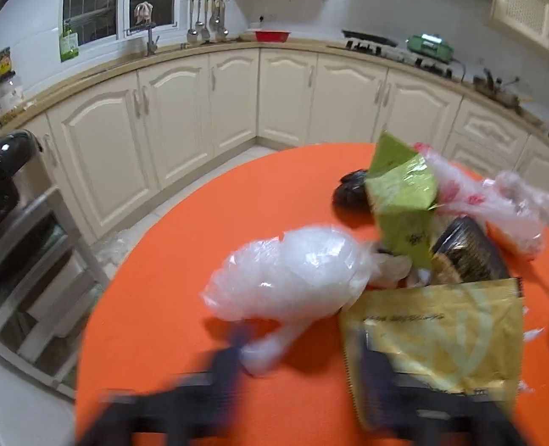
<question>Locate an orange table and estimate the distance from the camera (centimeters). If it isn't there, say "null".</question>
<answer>column 197, row 229, 24 cm</answer>
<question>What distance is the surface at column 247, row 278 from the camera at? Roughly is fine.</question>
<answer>15 cm</answer>
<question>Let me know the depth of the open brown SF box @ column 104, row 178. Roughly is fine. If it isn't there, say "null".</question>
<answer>null</answer>
